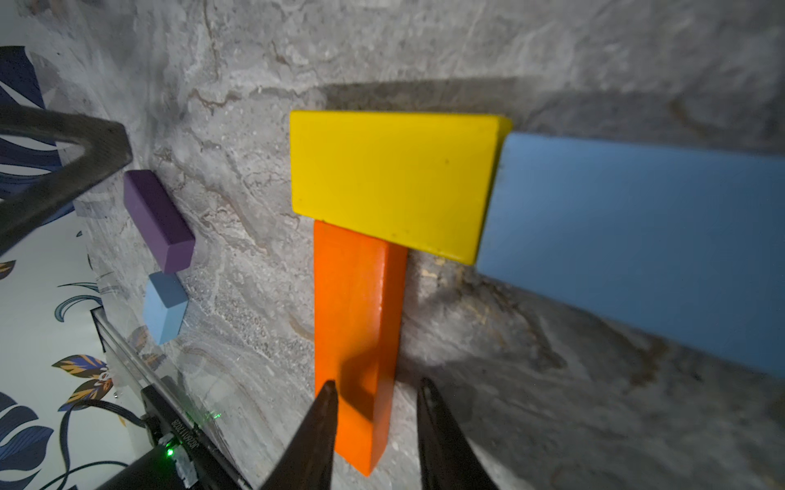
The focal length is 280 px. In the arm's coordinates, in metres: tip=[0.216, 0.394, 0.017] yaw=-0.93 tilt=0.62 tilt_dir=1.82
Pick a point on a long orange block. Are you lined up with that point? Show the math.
Long orange block: at (357, 306)
Going straight down, the gripper lands at: (382, 396)
Error right in the image ≈ -0.006 m
Error up in the image ≈ 0.032 m
Image right, in the arm's axes = (cos(yaw), sin(yaw)) = (cos(-0.93), sin(-0.93)) = (0.598, -0.802)
Image up, in the arm's axes = (-sin(yaw), cos(yaw)) = (0.802, 0.598)
Move = error right * image right + error up * image up = -0.006 * (0.598, -0.802) + 0.032 * (0.802, 0.598) = (0.022, 0.024) m
Target = tip + move = (0.216, 0.394) + (0.022, 0.024) = (0.238, 0.418) m
Length of the move = sqrt(0.022^2 + 0.024^2) = 0.033 m
Lined up (within 0.02 m)? 0.033 >= 0.02, so no
